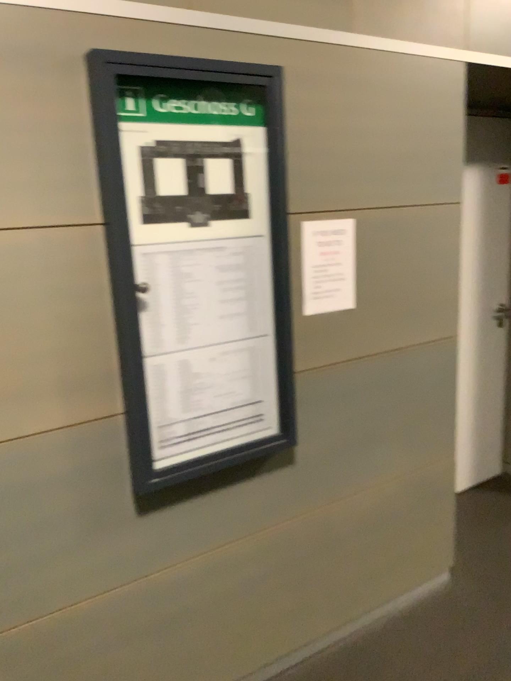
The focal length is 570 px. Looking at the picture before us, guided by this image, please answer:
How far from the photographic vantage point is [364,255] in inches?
75.3

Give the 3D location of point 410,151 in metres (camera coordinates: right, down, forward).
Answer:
(0.53, -0.62, 1.95)

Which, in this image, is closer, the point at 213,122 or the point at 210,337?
the point at 213,122

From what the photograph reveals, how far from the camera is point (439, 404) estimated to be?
2234 millimetres

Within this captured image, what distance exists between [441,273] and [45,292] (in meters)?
1.42

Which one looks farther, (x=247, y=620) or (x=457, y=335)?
(x=457, y=335)

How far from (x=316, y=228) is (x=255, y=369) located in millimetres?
481

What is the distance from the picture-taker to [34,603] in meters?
1.50

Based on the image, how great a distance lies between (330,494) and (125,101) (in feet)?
4.63

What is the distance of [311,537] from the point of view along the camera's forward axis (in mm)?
1986

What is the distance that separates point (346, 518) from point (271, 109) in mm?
1406

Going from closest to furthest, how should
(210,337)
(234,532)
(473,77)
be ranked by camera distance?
(210,337), (234,532), (473,77)

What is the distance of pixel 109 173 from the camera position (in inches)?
54.6

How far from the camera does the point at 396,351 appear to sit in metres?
2.06

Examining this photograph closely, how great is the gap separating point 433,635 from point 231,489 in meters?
1.07

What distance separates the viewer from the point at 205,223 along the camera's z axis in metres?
1.59

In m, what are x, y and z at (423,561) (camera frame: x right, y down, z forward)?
(0.69, 0.93, 2.34)

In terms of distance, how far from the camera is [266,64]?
159 centimetres

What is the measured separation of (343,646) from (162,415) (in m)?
1.21

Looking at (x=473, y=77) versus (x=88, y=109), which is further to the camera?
(x=473, y=77)

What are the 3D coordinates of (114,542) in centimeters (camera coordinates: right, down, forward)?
(-39, 59, 160)

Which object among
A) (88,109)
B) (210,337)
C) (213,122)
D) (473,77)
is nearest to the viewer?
(88,109)

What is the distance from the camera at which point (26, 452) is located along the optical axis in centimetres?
143
